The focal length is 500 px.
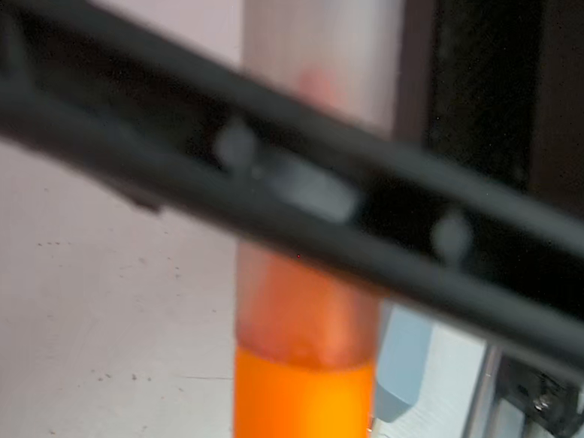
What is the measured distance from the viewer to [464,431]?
1.266 feet

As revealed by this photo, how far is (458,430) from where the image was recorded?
38.2 centimetres

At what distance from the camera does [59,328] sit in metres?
0.318

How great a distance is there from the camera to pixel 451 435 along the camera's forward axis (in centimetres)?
37.8

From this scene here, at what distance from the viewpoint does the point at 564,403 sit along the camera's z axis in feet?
1.357

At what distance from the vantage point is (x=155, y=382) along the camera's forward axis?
322 mm
